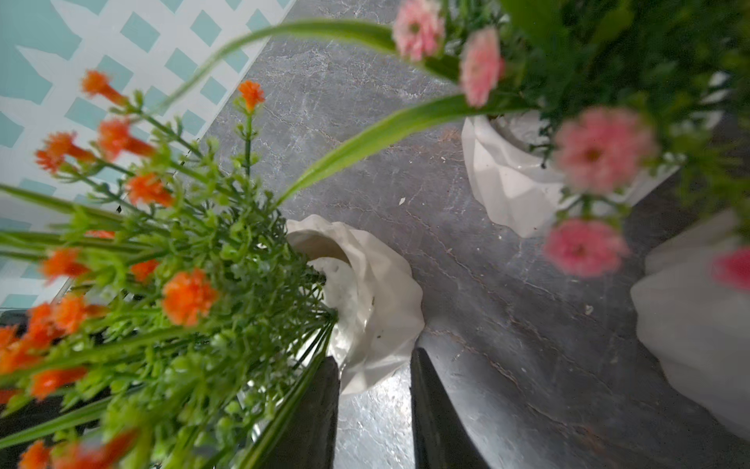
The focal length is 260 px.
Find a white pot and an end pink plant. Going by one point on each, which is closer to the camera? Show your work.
White pot: pixel (381, 321), depth ≈ 11.6 cm
End pink plant: pixel (420, 25), depth ≈ 4.8 cm
Depths: 4.8 < 11.6
Closer to the camera: end pink plant
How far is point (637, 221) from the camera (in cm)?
13.9
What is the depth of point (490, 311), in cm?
15.7
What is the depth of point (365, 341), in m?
0.11
